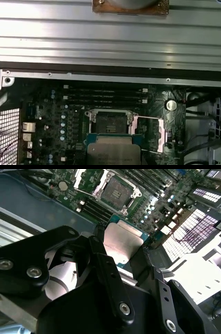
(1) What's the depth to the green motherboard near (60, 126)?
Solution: About 36.1 centimetres.
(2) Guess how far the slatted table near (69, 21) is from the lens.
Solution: Around 39.8 centimetres.
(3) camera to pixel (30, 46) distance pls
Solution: About 39.1 centimetres from the camera.
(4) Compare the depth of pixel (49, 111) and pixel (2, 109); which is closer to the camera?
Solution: Should be pixel (2, 109).
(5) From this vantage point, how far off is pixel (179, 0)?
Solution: 40.9 centimetres from the camera.
